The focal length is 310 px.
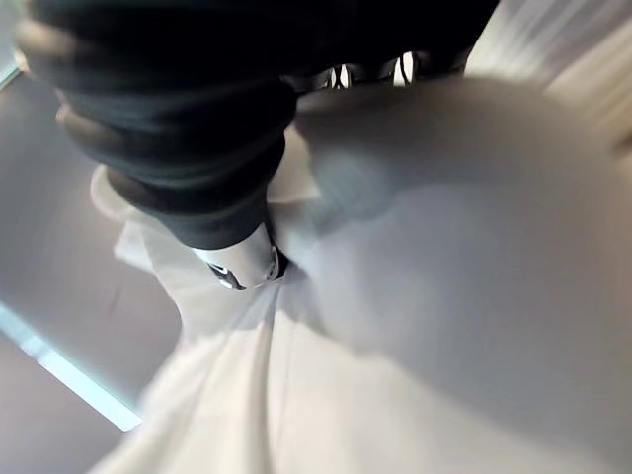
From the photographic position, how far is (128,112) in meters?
0.071

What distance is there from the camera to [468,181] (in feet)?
0.423

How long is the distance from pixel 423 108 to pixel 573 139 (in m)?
0.061

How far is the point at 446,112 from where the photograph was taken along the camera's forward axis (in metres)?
0.140

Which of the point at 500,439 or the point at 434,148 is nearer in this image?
the point at 500,439

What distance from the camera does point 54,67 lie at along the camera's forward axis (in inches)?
2.48

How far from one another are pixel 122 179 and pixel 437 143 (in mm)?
125

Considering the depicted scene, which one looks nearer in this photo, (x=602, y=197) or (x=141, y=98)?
(x=141, y=98)

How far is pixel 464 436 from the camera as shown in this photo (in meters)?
0.097

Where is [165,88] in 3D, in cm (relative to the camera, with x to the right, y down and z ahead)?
(-2.8, -3.4, 6.5)

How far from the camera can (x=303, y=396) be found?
12.6 centimetres

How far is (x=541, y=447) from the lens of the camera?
0.291 ft

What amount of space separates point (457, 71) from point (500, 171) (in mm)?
64

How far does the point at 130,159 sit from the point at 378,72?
126mm

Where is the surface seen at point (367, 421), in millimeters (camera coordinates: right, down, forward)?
(24, 60, 111)

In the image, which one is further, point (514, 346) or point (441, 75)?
point (441, 75)

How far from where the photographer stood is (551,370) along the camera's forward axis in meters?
0.097

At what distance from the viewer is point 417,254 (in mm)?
124

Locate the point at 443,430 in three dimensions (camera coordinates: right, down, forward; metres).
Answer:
(0.046, 0.057, 0.100)

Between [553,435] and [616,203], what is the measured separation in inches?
3.56

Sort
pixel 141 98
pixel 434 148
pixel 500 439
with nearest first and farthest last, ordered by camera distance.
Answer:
pixel 141 98, pixel 500 439, pixel 434 148

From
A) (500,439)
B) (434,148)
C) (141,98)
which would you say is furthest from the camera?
(434,148)

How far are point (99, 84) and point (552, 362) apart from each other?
14.2 centimetres
